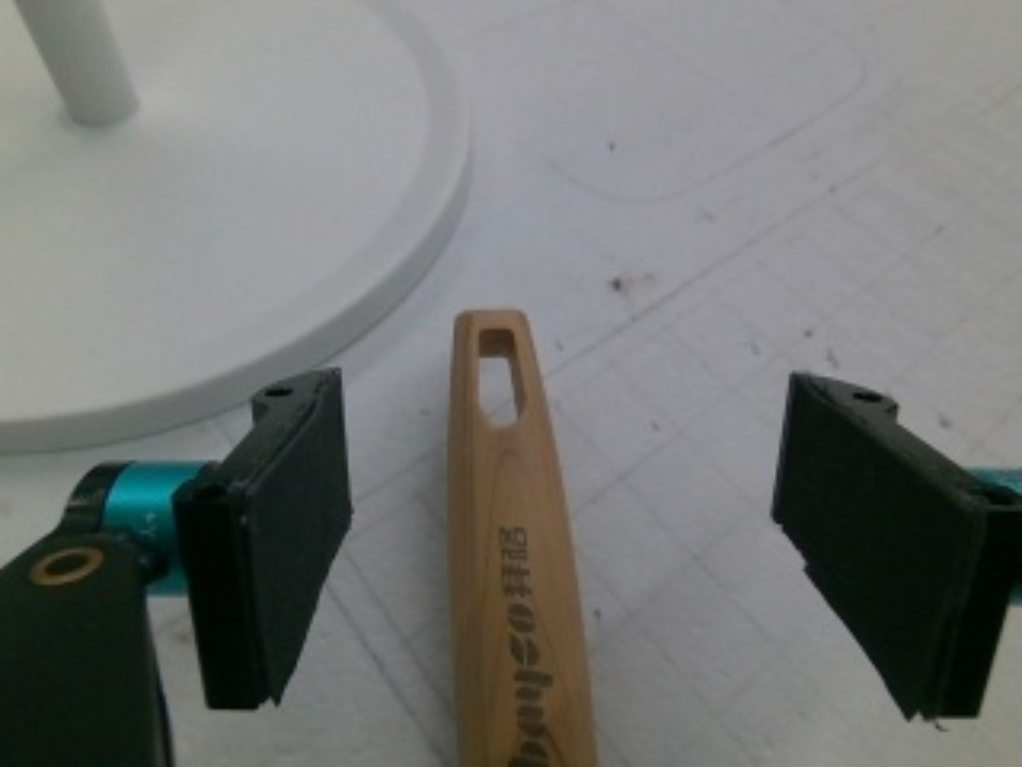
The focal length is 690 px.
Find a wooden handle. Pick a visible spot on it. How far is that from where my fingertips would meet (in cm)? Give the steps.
Where the fingertips would meet: at (558, 422), depth ≈ 11.2 cm
Wooden handle: at (525, 707), depth ≈ 10.8 cm
Forward = object depth − fingertip depth = 10.8 − 11.2 = -0.4 cm
Right of the fingertips ≈ -0.6 cm
Down from the fingertips ≈ 4.5 cm
Straight-line distance = √(forward² + right² + down²) = √((-0.4)² + (-0.6)² + 4.5²) = 4.6 cm
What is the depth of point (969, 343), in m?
0.19
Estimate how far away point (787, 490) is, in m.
0.10
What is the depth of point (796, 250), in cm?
20.0
